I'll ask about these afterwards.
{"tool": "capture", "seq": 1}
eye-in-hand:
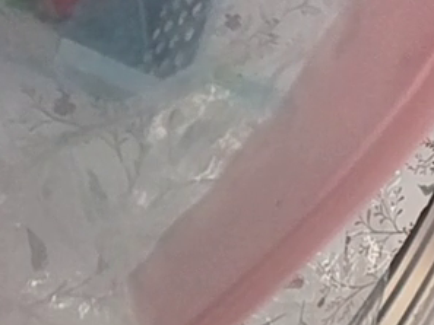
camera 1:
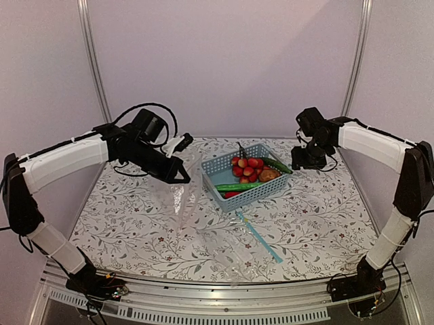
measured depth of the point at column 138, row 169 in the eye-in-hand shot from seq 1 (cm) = 28.7
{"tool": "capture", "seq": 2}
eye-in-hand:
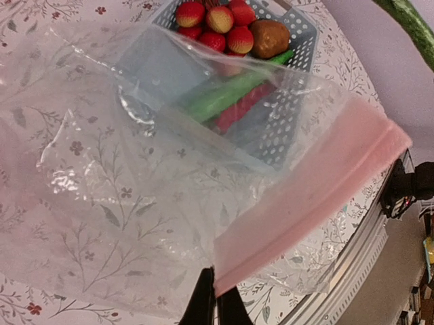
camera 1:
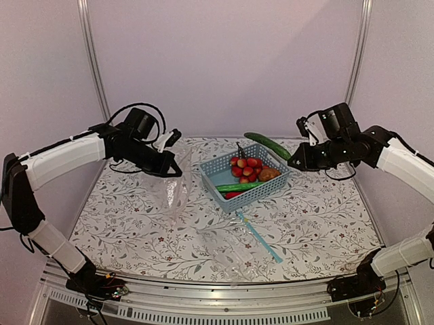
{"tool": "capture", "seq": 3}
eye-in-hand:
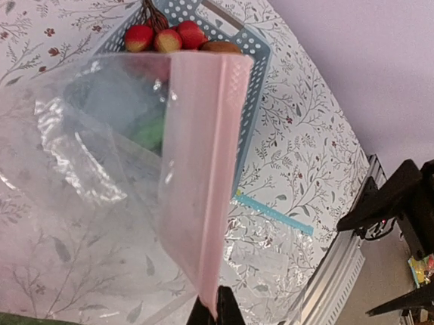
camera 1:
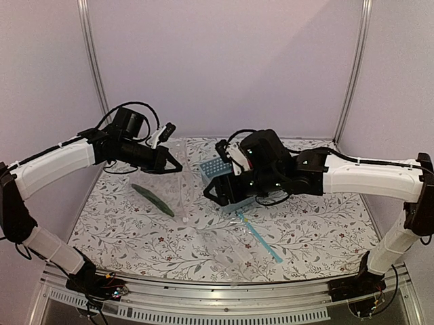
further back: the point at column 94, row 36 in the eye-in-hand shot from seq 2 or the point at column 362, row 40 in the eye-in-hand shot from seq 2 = point at column 362, row 40 in the eye-in-hand shot from seq 2
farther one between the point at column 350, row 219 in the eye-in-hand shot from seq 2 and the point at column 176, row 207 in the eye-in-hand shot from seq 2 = point at column 350, row 219 in the eye-in-hand shot from seq 2
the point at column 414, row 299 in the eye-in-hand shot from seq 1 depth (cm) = 42.0
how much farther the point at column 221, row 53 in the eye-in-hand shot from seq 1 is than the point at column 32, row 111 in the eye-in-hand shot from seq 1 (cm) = 6.0
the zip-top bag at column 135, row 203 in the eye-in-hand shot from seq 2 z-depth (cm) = 25.3
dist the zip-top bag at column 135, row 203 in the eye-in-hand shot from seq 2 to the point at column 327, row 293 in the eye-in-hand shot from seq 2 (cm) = 37.7
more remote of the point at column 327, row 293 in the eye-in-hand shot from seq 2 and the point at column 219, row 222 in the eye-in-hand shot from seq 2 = point at column 327, row 293 in the eye-in-hand shot from seq 2
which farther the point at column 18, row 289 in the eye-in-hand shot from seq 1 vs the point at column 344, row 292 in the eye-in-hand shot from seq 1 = point at column 344, row 292 in the eye-in-hand shot from seq 1
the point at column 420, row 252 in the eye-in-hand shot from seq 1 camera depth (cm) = 42.6
